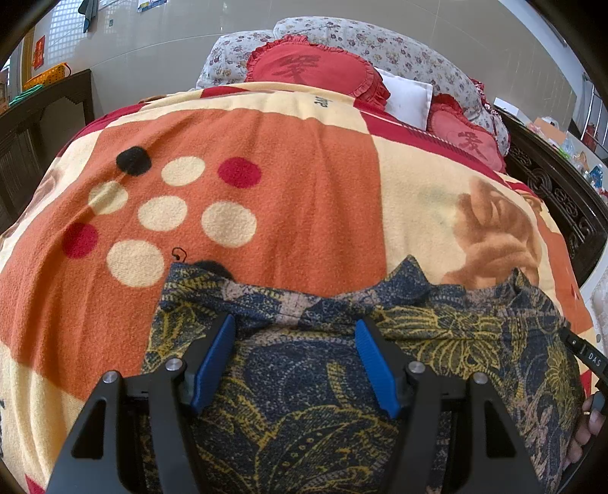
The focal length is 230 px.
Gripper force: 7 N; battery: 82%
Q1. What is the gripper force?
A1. 7 N

Q2. the depth at the point at <205, 239>?
A2. approx. 129 millimetres

Q3. Is distance camera to the point at <314, 357> smaller than 57 millimetres? Write 1 for yes and 0 for no.
A3. 0

Q4. If you stretched a string from the red heart-shaped cushions near <315, 72> straight to the point at <427, 161>, how long would it be?
A4. approx. 470 millimetres

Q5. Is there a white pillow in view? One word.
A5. Yes

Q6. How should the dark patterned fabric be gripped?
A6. Pinch it gently by its edge and lift slowly so it doesn't snag or slip.

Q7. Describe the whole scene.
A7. A gripper with blue pads is at a dark fabric with a yellowish leafy pattern, lying on a bed. The bed has an orange and cream blanket with dots and a flower design. Red cushions and a white pillow rest at the far end, in front of a tiled wall.

